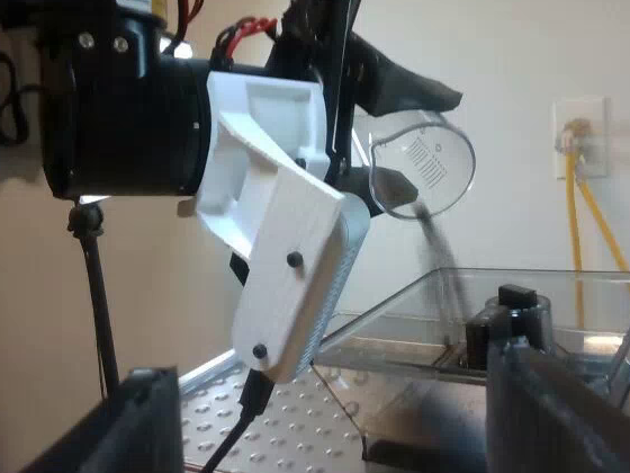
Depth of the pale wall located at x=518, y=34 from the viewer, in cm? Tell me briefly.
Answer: Depth: 105.8 centimetres.
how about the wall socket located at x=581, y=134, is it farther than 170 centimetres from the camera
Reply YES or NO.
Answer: NO
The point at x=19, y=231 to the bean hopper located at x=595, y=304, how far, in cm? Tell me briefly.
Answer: Close to 181.4 centimetres.
